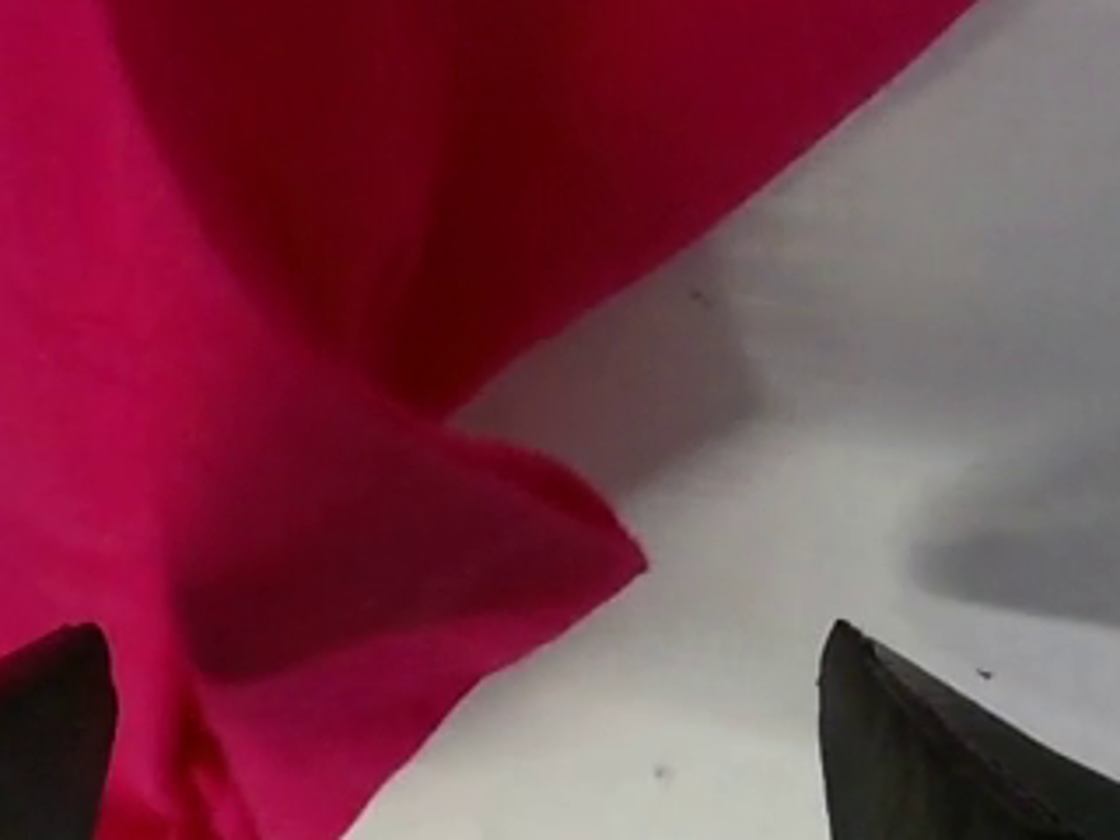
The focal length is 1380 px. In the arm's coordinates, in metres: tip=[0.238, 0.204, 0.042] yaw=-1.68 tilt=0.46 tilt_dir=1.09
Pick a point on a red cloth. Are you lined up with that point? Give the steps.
Red cloth: at (411, 575)
Spot straight below the gripper: (467, 654)
Gap right in the image ≈ -0.005 m
Gap up in the image ≈ 0.014 m
Image right, in the arm's axes = (cos(yaw), sin(yaw)) = (cos(-1.68), sin(-1.68)) = (-0.109, -0.994)
Image up, in the arm's axes = (-sin(yaw), cos(yaw)) = (0.994, -0.109)
Move = gap right * image right + gap up * image up = -0.005 * (-0.109, -0.994) + 0.014 * (0.994, -0.109) = (0.014, 0.003) m
Goal = tip + move = (0.238, 0.204) + (0.014, 0.003) = (0.252, 0.207) m
Distance to move = sqrt(0.014^2 + 0.003^2) = 0.014 m
Lined up (within 0.02 m)? 0.014 < 0.02, so yes
